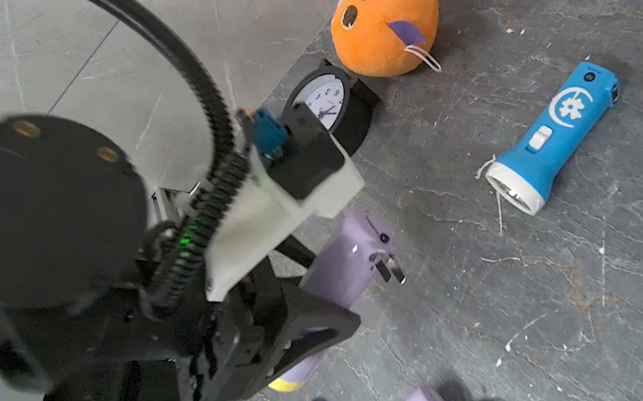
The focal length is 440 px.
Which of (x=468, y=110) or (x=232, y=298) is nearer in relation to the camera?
(x=232, y=298)

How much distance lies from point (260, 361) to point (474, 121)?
0.887 feet

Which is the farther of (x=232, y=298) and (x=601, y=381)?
(x=601, y=381)

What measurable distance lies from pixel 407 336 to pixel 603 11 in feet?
1.012

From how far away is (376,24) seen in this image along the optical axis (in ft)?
1.315

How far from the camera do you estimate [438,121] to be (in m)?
0.418

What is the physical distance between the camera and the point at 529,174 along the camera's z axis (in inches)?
11.62

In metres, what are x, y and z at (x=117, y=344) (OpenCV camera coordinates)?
(-0.085, 0.057, 0.217)

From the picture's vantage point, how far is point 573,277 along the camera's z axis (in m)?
0.290

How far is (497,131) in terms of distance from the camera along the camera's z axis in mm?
369

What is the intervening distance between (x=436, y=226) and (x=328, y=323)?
0.154 meters

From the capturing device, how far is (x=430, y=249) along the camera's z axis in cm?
38.0

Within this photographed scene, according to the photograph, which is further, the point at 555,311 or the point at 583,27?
the point at 583,27

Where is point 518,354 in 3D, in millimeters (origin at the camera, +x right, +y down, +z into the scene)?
(141, 103, 302)

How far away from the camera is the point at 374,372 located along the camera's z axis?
0.381 metres

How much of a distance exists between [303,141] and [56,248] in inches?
3.82

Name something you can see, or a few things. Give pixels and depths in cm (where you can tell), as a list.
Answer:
- blue flashlight [554, 139]: 29.7 cm
- plug prongs [392, 271]

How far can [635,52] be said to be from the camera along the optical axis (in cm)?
30.3
